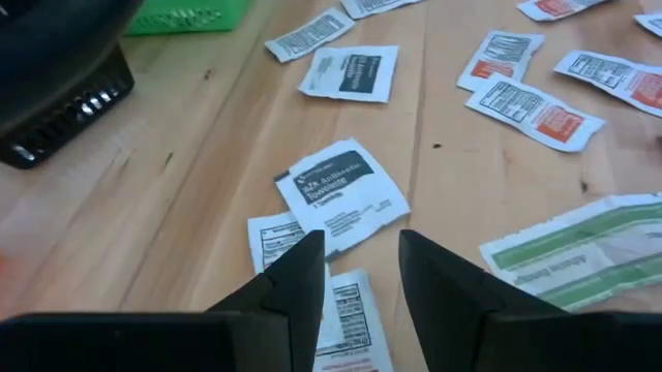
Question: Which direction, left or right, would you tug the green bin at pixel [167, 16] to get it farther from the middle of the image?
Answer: left

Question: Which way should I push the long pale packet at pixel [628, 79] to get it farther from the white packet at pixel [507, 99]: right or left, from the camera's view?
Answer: right

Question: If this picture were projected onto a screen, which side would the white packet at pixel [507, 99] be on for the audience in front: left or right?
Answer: right

